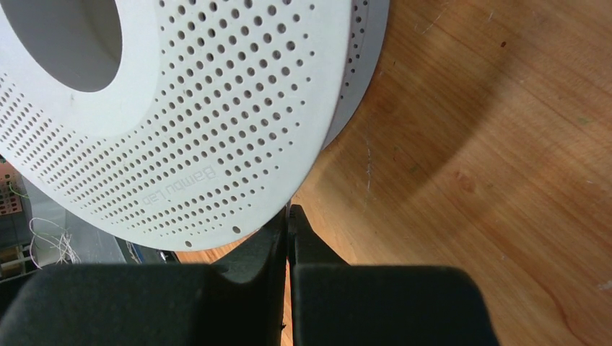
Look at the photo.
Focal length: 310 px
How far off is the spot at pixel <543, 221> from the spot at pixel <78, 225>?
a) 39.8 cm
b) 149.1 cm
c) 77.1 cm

c

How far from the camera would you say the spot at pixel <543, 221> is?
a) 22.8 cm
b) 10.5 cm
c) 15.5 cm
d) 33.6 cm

b

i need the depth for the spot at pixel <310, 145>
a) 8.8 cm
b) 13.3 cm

a

